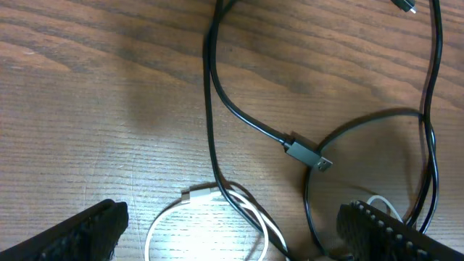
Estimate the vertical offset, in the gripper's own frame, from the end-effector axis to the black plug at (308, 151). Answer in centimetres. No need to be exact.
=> It's 3 cm down.
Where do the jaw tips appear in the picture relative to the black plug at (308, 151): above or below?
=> The jaw tips appear below the black plug at (308, 151) in the picture.
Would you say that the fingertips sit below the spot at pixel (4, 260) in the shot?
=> No.
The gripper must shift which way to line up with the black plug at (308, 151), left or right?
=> Right!
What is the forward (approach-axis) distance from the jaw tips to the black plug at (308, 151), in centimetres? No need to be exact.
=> 10 cm from the fingertips.
